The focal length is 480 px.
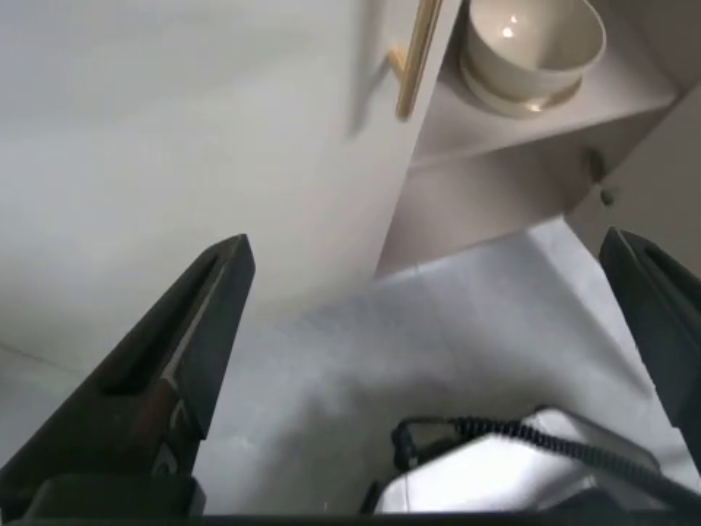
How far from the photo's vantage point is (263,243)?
435 millimetres

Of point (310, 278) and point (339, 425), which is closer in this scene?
point (310, 278)

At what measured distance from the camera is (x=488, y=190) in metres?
0.818

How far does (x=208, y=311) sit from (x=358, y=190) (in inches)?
12.38

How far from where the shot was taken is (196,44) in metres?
0.227

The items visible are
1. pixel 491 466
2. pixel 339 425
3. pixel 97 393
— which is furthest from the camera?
pixel 339 425

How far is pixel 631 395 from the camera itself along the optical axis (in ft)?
2.695

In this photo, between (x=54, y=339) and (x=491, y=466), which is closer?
(x=54, y=339)

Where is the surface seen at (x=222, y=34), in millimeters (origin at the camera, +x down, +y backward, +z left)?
(-106, -227, 59)

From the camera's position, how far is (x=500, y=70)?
0.488 metres

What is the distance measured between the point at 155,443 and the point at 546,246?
939 millimetres

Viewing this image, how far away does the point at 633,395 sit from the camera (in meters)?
0.822

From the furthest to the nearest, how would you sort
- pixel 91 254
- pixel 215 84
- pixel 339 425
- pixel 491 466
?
1. pixel 339 425
2. pixel 491 466
3. pixel 91 254
4. pixel 215 84

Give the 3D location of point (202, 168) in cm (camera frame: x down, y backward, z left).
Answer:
(-5.9, -30.9, 9.2)

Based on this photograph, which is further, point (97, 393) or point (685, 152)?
point (685, 152)

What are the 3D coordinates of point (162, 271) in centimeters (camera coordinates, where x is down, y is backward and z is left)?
(0.7, -40.9, 15.4)

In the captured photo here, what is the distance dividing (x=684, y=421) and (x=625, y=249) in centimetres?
4.4

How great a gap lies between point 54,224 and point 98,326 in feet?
0.585

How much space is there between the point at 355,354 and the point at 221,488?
0.279 metres

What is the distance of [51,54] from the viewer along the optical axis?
0.679 ft

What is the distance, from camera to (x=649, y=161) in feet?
2.080

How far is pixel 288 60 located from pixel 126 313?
11.92 inches

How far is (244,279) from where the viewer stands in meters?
0.133
